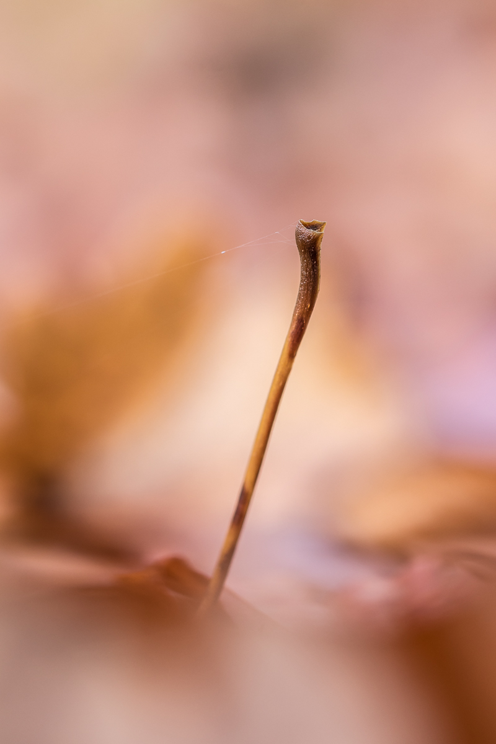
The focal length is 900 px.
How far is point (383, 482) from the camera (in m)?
0.128
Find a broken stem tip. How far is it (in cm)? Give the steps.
Pixel: (273, 401)
Endpoints: (204, 612), (323, 222)
Size in the image = sqrt((323 - 204)^2 + (612 - 222)^2) = 408 px
Physical size: about 4.0 cm
Depth = focal length * physical size / size in the image = 900 * 4.0 / 408 = 8.8 cm
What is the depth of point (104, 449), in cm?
13.1
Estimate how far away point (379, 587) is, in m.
0.112
